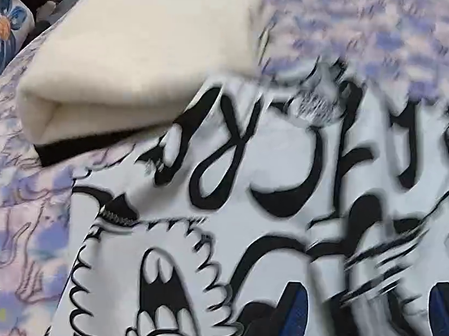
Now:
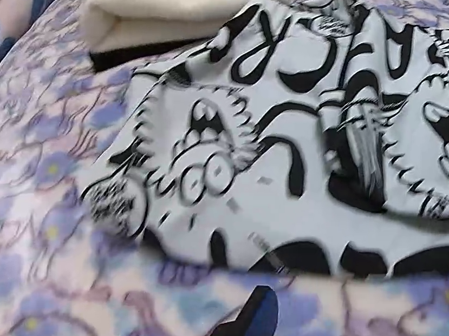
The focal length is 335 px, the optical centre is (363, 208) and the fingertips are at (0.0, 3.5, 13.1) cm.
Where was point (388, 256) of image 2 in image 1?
out of view
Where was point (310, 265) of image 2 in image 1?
out of view
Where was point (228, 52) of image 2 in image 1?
[183, 162]
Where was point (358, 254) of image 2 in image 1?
out of view
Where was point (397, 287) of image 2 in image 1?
out of view
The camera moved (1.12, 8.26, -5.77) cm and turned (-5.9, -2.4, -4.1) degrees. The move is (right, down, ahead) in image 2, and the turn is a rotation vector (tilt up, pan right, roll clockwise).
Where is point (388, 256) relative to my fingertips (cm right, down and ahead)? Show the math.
In image 1: out of view, so can't triangulate
Estimated depth ≈ 18.6 cm
Right of the camera = (x − centre x) × depth / focal length = (388 − 363) × 18.6 / 335 = 1.4 cm
Down from the camera = (y − centre y) × depth / focal length = (256 − 208) × 18.6 / 335 = 2.7 cm
Offset = (right, down, depth) − fingertips = (1.4, 2.7, 18.6) − (0.0, 3.5, 13.1) = (1.4, -0.8, 5.5) cm
Between the fingers? no
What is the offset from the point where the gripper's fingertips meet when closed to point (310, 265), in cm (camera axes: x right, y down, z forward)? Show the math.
In image 1: out of view, so can't triangulate
Estimated depth ≈ 18.2 cm
Right of the camera = (x − centre x) × depth / focal length = (310 − 363) × 18.2 / 335 = -2.9 cm
Down from the camera = (y − centre y) × depth / focal length = (265 − 208) × 18.2 / 335 = 3.1 cm
Offset = (right, down, depth) − fingertips = (-2.9, 3.1, 18.2) − (0.0, 3.5, 13.1) = (-2.9, -0.4, 5.1) cm
Between the fingers? no
